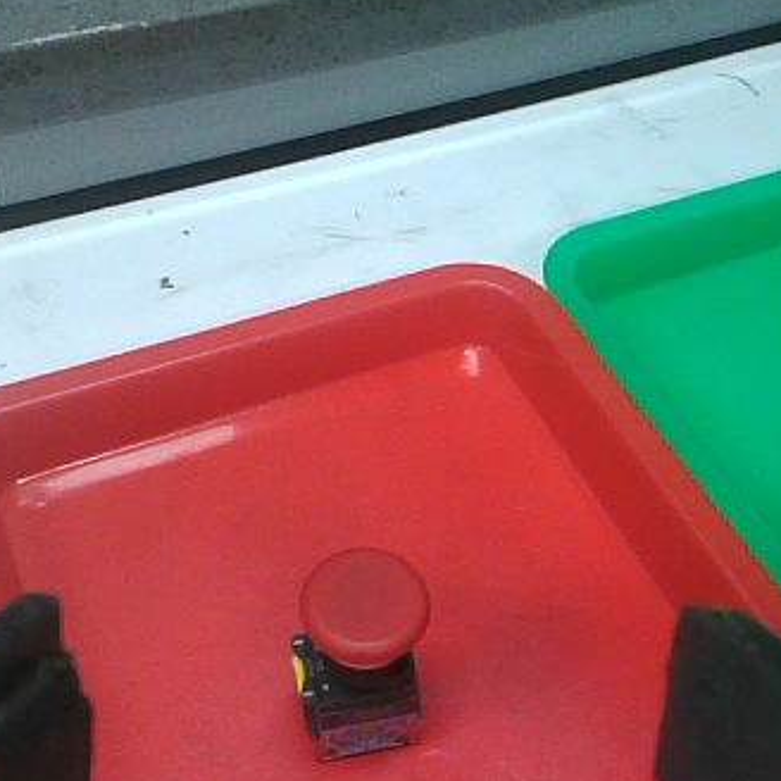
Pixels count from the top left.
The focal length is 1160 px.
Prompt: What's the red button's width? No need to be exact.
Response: 4 centimeters.

